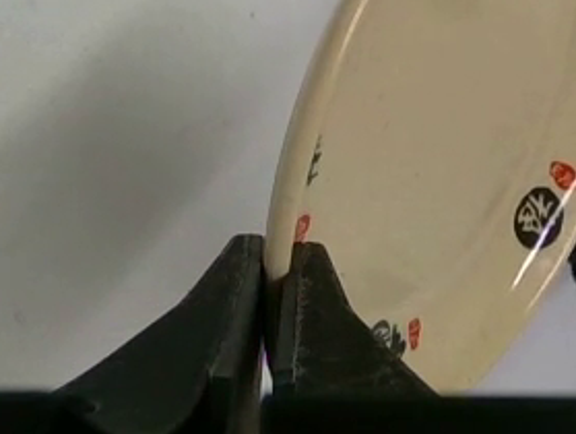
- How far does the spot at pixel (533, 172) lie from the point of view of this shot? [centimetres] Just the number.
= 23.0
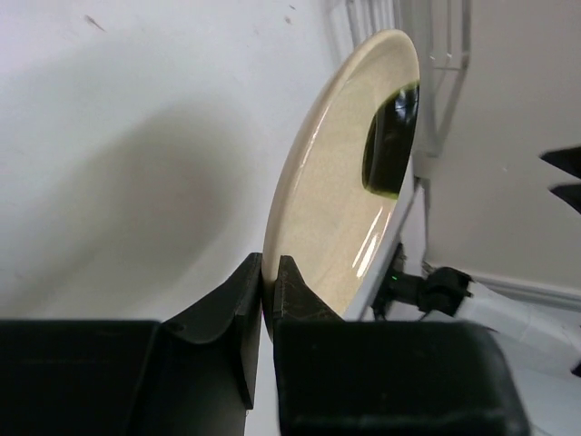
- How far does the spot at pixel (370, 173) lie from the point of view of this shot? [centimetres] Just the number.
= 21.2
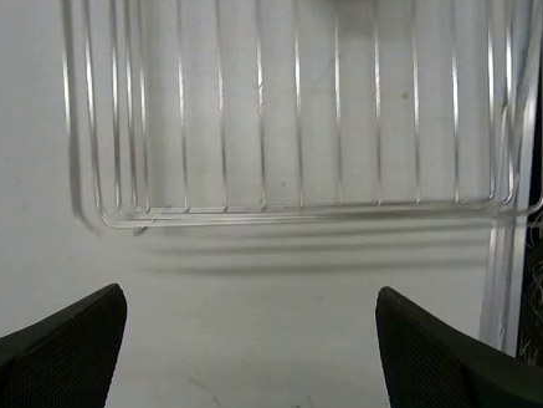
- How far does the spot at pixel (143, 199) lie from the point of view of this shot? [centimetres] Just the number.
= 40.4
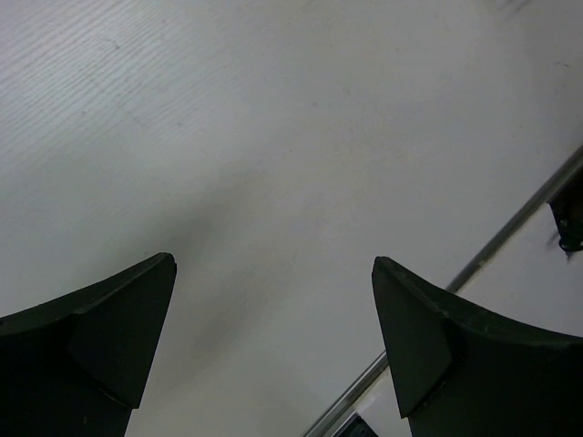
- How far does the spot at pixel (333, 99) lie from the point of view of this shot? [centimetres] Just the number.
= 36.1
